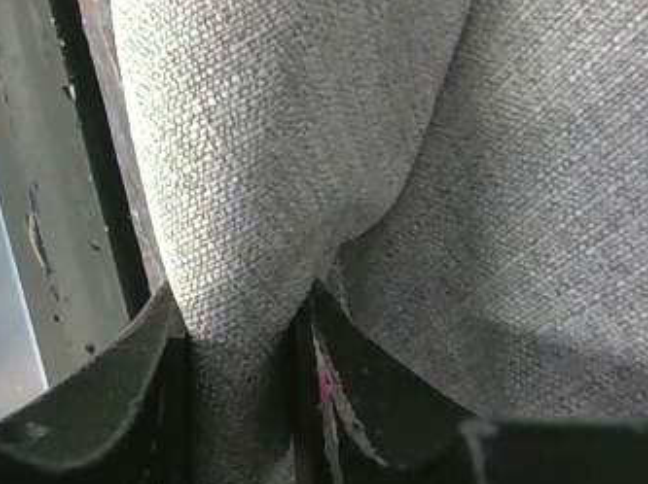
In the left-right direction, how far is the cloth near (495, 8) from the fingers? Right by 0.037m.
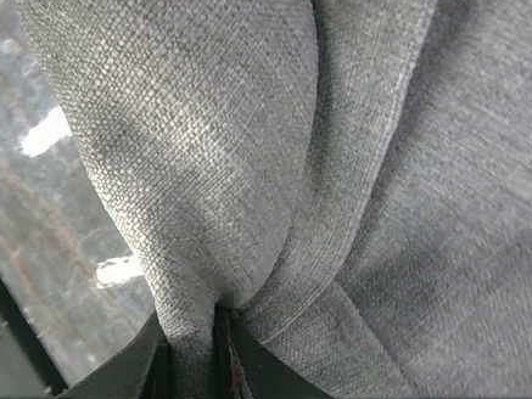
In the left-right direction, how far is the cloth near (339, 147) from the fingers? Right by 0.034m.
